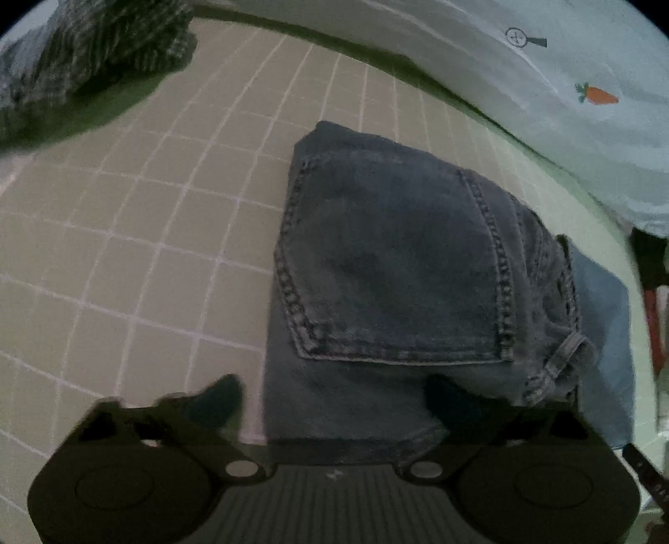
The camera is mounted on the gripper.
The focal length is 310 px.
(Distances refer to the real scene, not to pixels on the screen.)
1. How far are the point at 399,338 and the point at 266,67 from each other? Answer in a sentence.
The direct distance between the point at 399,338 and the point at 266,67 works out to 11 in.
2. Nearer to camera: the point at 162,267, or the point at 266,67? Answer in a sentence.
Between the point at 162,267 and the point at 266,67, the one more in the foreground is the point at 162,267.
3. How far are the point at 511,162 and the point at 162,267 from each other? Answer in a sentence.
The actual distance between the point at 511,162 and the point at 162,267 is close to 16 in.
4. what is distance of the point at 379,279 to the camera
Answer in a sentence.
The point at 379,279 sits 6 in from the camera.
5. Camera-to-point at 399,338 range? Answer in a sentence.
The range from the camera to the point at 399,338 is 6 in.
